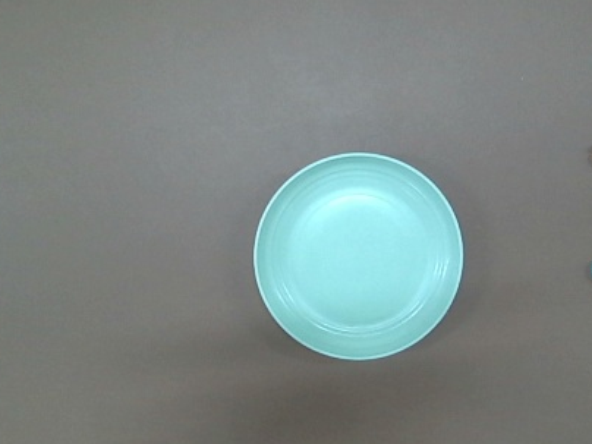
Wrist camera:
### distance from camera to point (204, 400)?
57.3 cm

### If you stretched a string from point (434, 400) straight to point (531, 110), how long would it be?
30.3 cm

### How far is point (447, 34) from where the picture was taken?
54.3 cm

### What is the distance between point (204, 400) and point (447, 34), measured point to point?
43.2 cm

